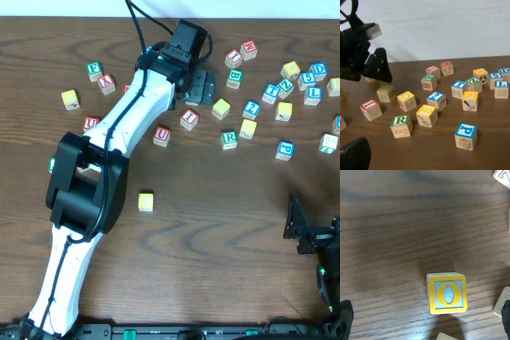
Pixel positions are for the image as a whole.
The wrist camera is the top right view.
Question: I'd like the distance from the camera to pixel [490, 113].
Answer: 343 millimetres

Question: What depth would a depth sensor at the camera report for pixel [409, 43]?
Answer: 628 millimetres

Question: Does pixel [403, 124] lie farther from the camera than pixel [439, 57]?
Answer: No

